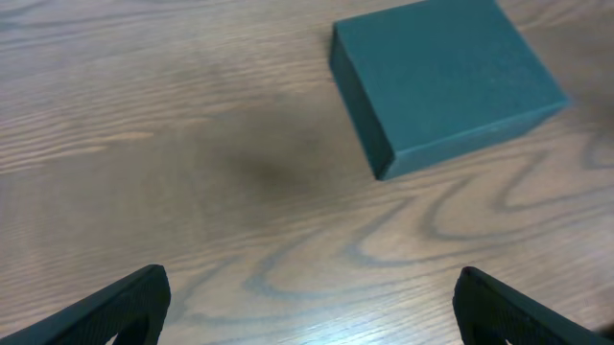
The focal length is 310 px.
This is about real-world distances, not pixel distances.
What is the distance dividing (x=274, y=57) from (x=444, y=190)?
29.0 centimetres

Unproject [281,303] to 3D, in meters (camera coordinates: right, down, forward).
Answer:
(-0.030, 0.141, 0.335)

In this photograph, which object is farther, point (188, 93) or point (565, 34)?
point (565, 34)

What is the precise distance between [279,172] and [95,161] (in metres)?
0.23

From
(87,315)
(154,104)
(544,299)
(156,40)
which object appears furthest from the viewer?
(156,40)

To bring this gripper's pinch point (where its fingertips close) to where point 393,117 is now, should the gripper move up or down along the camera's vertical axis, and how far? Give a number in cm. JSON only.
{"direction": "up", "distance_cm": 9.0}

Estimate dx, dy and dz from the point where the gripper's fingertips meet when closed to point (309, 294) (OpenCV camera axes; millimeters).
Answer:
(1, 99, 243)

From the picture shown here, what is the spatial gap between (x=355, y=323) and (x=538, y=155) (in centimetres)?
31.5

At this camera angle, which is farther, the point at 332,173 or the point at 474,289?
the point at 332,173

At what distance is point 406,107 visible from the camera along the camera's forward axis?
0.32 m

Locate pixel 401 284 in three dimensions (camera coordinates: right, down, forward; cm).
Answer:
(10.2, 12.3, 34.4)

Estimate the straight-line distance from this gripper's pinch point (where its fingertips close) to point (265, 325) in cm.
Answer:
26.9

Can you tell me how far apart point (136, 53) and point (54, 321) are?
46.6 cm

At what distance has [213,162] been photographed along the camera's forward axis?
1.268 feet

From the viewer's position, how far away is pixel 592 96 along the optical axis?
430mm

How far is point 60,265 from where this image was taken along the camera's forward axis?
0.34 meters

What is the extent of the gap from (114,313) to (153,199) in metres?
0.33

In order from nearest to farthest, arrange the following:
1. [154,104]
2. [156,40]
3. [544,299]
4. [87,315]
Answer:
1. [87,315]
2. [544,299]
3. [154,104]
4. [156,40]

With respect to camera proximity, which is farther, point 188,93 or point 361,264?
point 188,93

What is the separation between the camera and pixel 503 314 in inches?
2.86

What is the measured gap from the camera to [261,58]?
0.44 m

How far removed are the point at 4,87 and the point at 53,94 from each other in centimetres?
6.6

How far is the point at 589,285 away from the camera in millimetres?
347

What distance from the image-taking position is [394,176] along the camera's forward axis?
1.242 ft

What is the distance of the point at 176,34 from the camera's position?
17.72 inches

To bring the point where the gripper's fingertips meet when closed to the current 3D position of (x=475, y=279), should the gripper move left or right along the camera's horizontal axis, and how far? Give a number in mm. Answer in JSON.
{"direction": "right", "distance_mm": 47}

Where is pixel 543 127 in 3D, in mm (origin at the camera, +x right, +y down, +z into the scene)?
(313, -60, 413)
